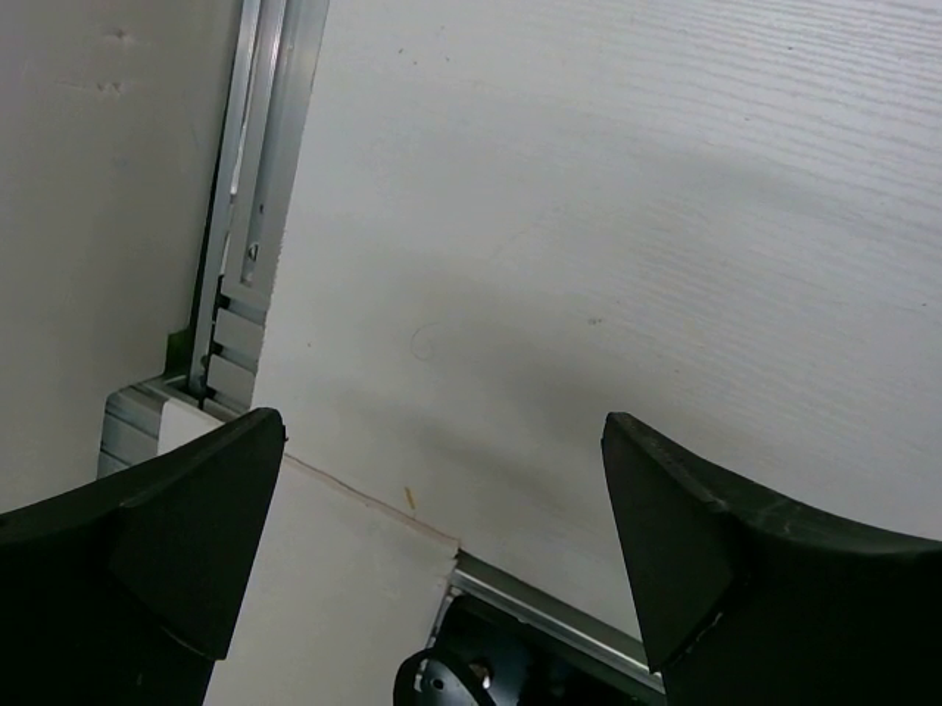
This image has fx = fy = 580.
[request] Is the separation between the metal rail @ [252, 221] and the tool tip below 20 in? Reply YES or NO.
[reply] YES
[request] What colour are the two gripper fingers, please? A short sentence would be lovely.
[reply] The two gripper fingers are black.
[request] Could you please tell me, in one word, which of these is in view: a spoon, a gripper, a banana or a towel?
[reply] Gripper
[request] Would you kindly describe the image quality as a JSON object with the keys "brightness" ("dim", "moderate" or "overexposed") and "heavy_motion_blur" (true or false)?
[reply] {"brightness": "moderate", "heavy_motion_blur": false}
